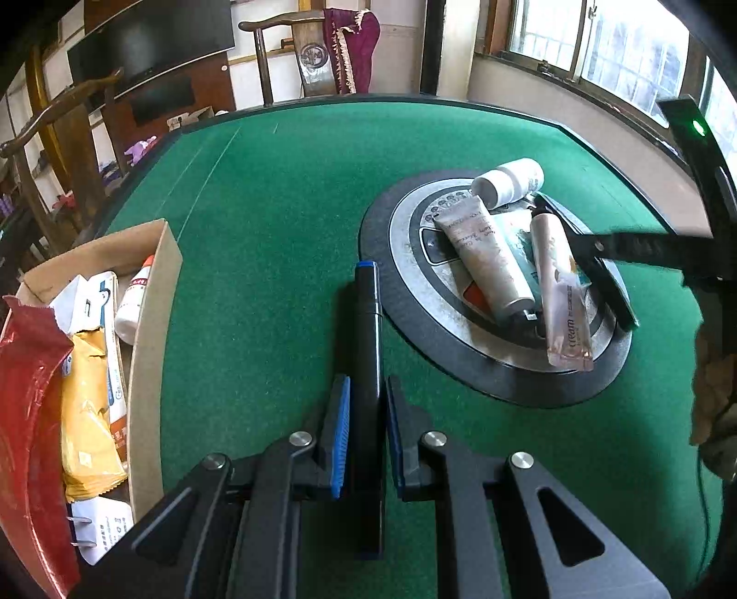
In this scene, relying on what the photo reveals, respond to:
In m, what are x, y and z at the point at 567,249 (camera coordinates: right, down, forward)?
(0.125, -0.038, 0.143)

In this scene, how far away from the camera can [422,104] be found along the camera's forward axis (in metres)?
0.402

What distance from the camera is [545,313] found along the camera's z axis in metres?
0.133

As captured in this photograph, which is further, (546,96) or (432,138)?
(546,96)

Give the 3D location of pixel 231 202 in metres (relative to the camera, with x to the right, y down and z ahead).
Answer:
(-0.122, -0.096, 0.219)

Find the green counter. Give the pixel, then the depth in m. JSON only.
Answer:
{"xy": [277, 207], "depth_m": 0.212}

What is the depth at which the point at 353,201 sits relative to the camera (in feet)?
0.710

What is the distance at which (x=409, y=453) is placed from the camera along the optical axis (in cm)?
7.3

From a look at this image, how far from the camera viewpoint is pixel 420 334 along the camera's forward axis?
0.147 m

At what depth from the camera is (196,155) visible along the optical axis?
0.290 meters

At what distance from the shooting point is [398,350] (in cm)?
14.4

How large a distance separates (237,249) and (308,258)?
5.6 centimetres

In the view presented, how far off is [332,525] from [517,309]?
0.141 metres

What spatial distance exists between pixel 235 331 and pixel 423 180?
0.200 metres

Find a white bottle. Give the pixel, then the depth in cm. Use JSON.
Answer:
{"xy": [510, 183], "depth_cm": 18.6}

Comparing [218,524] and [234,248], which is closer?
[218,524]

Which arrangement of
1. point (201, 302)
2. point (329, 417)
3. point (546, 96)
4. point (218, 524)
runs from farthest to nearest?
1. point (546, 96)
2. point (201, 302)
3. point (329, 417)
4. point (218, 524)

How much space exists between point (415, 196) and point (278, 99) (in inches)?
79.13

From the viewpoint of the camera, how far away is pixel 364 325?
13.3cm
